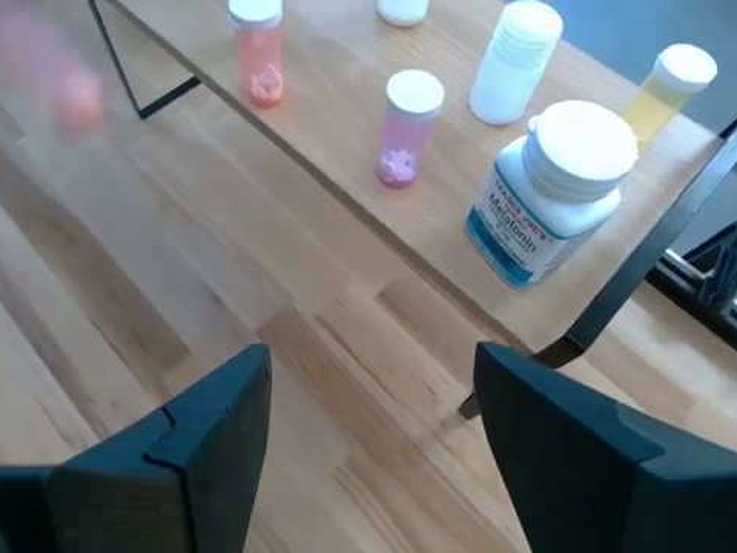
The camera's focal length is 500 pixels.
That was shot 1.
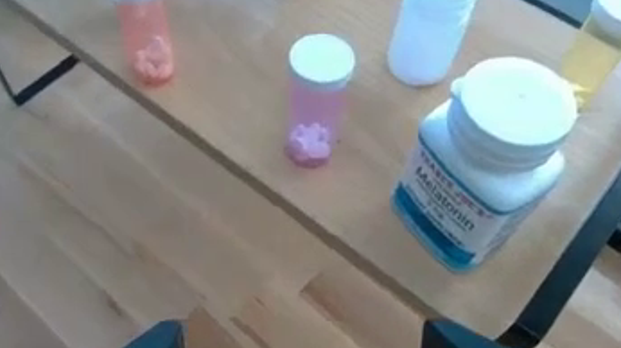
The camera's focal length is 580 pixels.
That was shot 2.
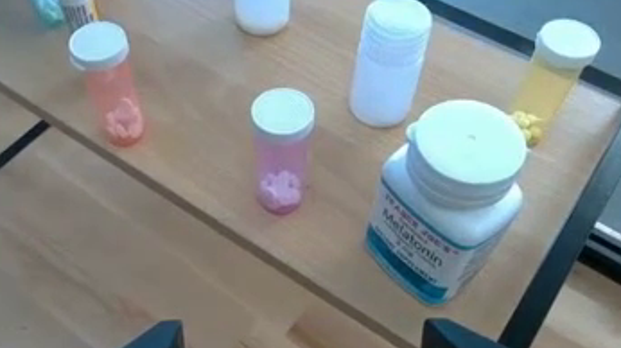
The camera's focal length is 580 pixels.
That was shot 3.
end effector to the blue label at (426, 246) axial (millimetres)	120
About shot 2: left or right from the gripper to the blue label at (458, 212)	right
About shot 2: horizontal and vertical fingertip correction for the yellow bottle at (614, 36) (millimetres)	right by 147 / up by 52
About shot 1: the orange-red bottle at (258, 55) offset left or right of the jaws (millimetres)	left by 52
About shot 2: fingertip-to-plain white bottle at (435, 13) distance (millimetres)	213
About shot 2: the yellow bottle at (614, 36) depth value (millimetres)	255
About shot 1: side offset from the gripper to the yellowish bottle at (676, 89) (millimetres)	right by 157
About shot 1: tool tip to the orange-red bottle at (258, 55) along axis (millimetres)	198
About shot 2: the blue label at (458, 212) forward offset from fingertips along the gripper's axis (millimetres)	119
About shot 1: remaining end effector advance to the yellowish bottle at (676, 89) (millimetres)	164
